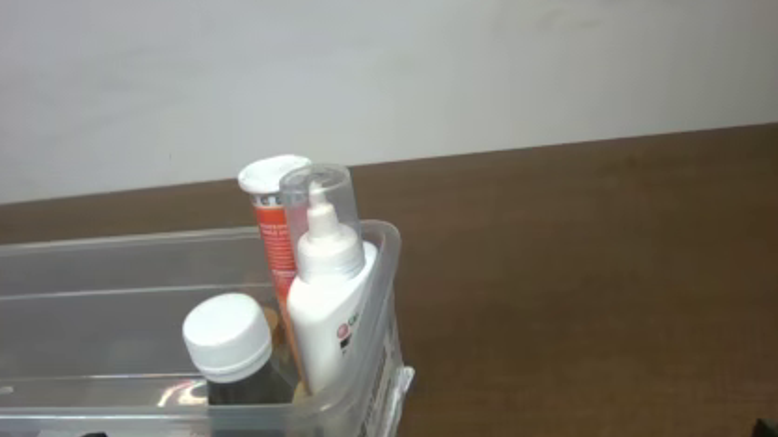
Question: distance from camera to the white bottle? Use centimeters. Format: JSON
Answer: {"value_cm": 25.1}

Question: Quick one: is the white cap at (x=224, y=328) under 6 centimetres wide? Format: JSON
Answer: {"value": true}

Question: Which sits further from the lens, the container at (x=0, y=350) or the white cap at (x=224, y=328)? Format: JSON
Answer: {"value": "container"}

